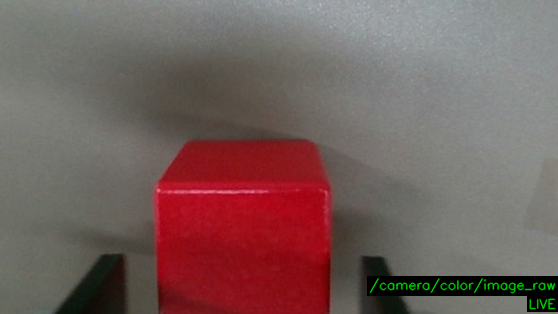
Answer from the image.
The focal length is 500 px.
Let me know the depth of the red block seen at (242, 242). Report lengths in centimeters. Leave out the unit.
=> 14.1
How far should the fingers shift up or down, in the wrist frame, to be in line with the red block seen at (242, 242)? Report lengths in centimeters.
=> up by 2.0
